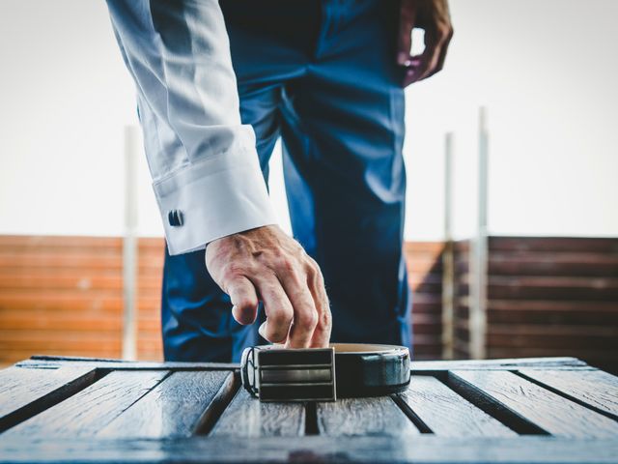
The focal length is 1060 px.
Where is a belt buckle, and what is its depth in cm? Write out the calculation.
Pixel: (290, 373)
Edge pixels: (240, 370), (334, 377)
Apparent span = sqrt((334 - 240)^2 + (377 - 370)^2) = 94 px
Actual span: about 7.4 cm
Depth = focal length * actual span / apparent span = 1060 * 7.4 / 94 = 83.4 cm
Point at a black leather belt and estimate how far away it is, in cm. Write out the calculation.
Pixel: (325, 372)
Edge pixels: (240, 374), (408, 368)
Apparent span = sqrt((408 - 240)^2 + (374 - 368)^2) = 168 px
Actual span: about 13.4 cm
Depth = focal length * actual span / apparent span = 1060 * 13.4 / 168 = 84.5 cm
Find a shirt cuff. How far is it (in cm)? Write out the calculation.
Pixel: (213, 198)
Edge pixels: (164, 227), (261, 172)
Apparent span = sqrt((261 - 164)^2 + (227 - 172)^2) = 112 px
Actual span: about 9.6 cm
Depth = focal length * actual span / apparent span = 1060 * 9.6 / 112 = 90.9 cm
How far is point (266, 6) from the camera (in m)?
1.255
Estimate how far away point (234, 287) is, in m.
0.837
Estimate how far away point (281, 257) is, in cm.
84.8
